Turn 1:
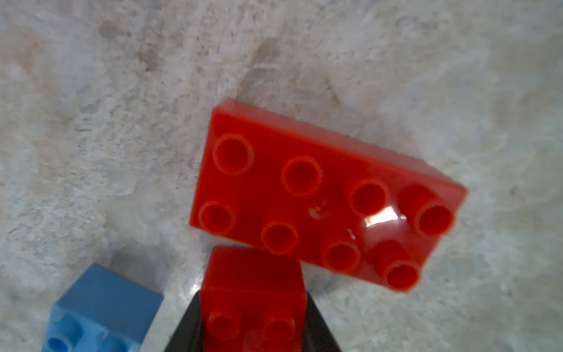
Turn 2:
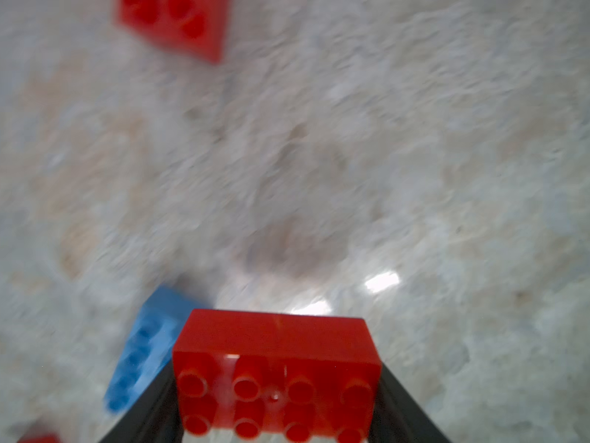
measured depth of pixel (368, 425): 2.7 inches
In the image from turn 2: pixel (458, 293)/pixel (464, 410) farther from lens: pixel (464, 410)
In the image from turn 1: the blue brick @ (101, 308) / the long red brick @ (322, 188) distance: 3.4 inches
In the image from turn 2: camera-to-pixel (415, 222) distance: 4.7 inches
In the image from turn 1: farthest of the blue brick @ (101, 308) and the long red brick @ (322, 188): the blue brick
